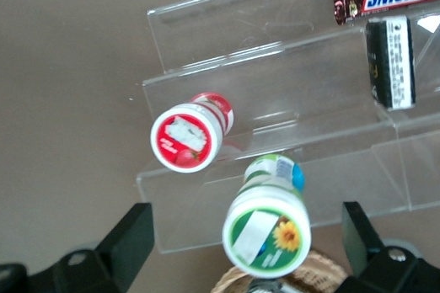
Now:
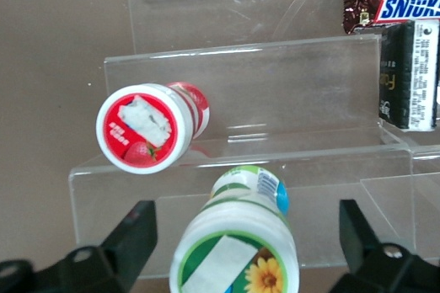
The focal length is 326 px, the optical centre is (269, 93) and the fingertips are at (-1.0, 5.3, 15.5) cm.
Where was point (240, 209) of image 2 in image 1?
[264, 191]
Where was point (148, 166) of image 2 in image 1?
[194, 166]
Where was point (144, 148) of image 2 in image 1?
[189, 153]
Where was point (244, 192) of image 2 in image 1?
[266, 177]
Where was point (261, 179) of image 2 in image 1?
[279, 165]
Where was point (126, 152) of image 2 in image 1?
[176, 158]
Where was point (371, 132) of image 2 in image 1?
[368, 110]
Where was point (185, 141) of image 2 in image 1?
[218, 143]
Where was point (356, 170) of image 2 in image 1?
[354, 146]
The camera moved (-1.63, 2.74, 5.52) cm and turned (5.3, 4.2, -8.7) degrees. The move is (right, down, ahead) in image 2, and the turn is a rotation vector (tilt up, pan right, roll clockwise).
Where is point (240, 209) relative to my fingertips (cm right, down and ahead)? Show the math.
Same point in image 1: (264, 191)
Lens distortion: small
Without the rotation = (264, 191) rotated by (-5.3, -4.2, 8.7) degrees = (222, 222)
Parallax in x = 222 - 240 = -18 px
Pixels from centre = 222 - 269 = -47 px
Depth = (focal length * move right - pixels from centre * move ahead) / parallax = (326 * (-1.63) - (-47) * 5.52) / (-18) = (-531.38 - (-259.44)) / (-18) = -271.94 / (-18) = 15.1 cm
Right of the camera = (x - centre x) * depth / focal length = (240 - 269) * 15.1 / 326 = -1.3 cm
Down from the camera = (y - centre y) * depth / focal length = (209 - 93) * 15.1 / 326 = 5.4 cm
Offset = (right, down, depth) - fingertips = (-1.3, 5.4, 15.1) - (-1.0, 5.3, 15.5) = (-0.3, 0.1, -0.4) cm
Between the fingers? yes
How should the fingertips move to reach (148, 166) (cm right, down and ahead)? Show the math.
Same point in image 1: (194, 166)
Lens distortion: small
Without the rotation = (194, 166) rotated by (-5.3, -4.2, 8.7) degrees = (153, 186)
Parallax in y = 186 - 166 = 20 px
Pixels from centre = 186 - 93 = 93 px
Depth = (focal length * move down - pixels from centre * move ahead) / parallax = (326 * 2.74 - 93 * 5.52) / 20 = (893.24 - 513.36) / 20 = 379.88 / 20 = 19.0 cm
Right of the camera = (x - centre x) * depth / focal length = (148 - 269) * 19.0 / 326 = -7.1 cm
Down from the camera = (y - centre y) * depth / focal length = (166 - 93) * 19.0 / 326 = 4.3 cm
Offset = (right, down, depth) - fingertips = (-7.1, 4.3, 19.0) - (-1.0, 5.3, 15.5) = (-6.1, -1.0, 3.5) cm
Between the fingers? no
